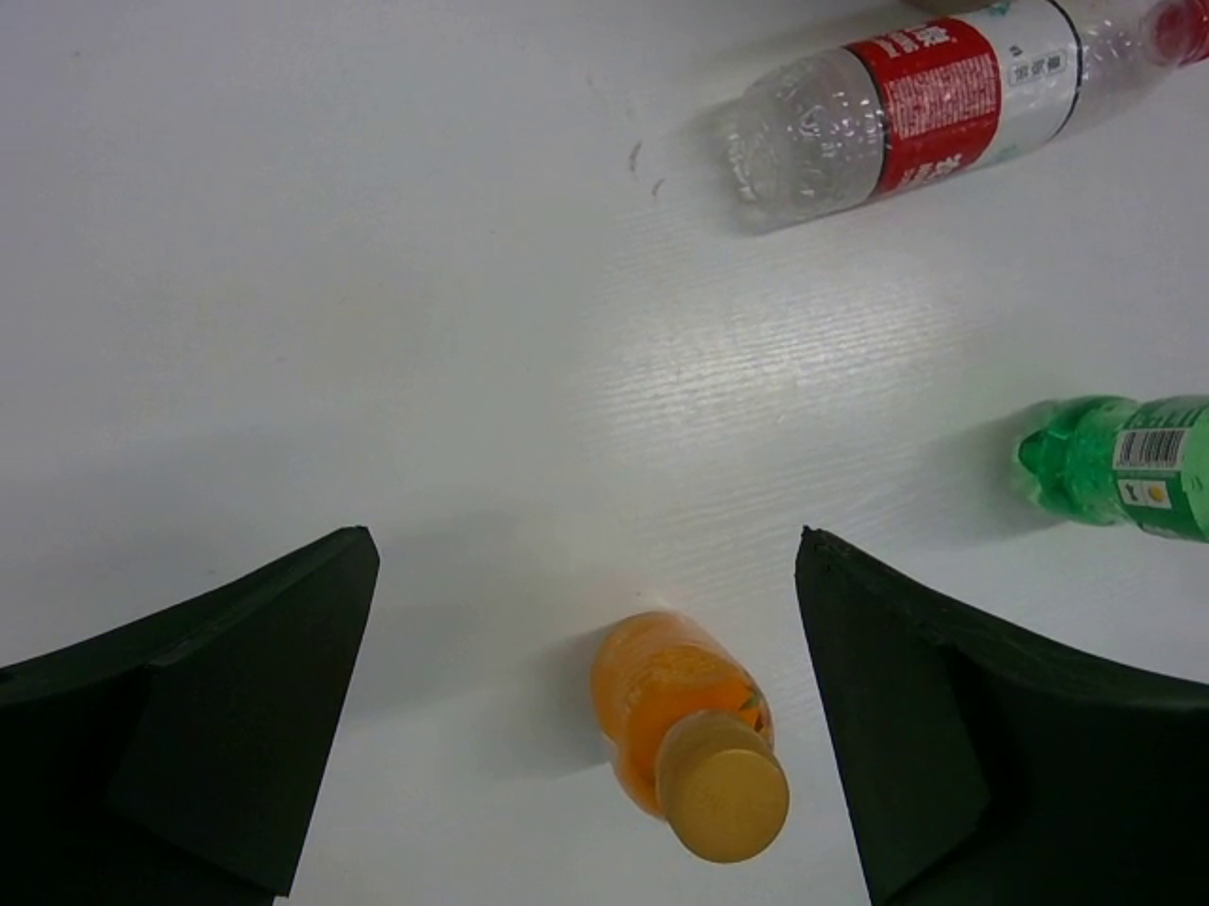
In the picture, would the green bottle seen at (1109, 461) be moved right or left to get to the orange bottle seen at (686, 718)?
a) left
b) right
a)
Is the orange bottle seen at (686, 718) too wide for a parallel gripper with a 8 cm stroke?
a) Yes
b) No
b)
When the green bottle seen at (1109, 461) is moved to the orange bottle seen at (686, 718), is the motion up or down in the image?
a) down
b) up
a)
